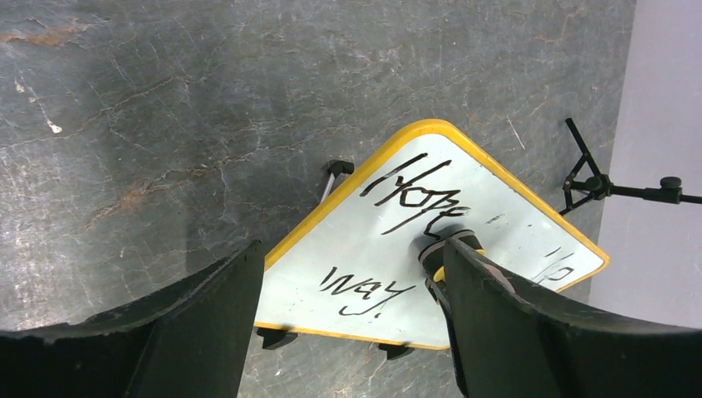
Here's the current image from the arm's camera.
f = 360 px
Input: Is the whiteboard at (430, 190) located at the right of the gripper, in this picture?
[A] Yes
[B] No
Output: [A] Yes
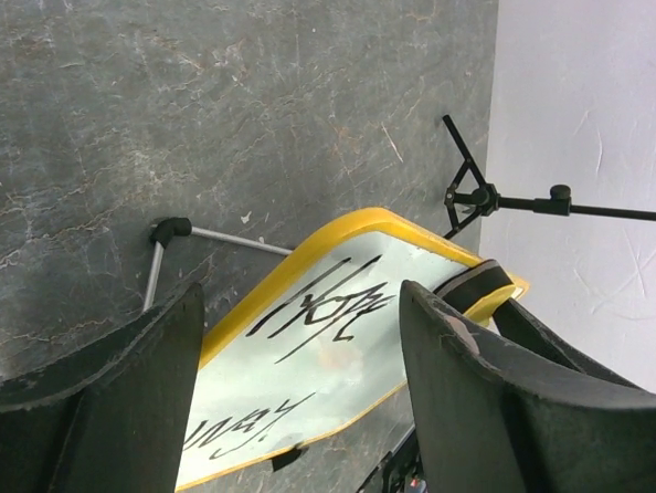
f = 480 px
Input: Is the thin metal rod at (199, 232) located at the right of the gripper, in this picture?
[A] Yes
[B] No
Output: [B] No
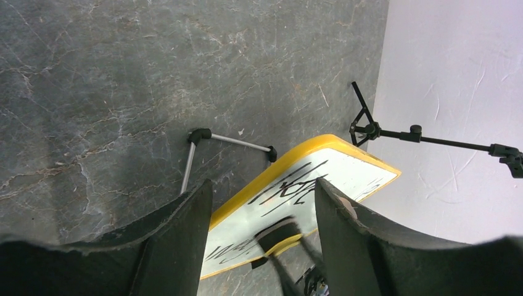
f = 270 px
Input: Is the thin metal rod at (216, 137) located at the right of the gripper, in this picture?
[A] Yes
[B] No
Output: [B] No
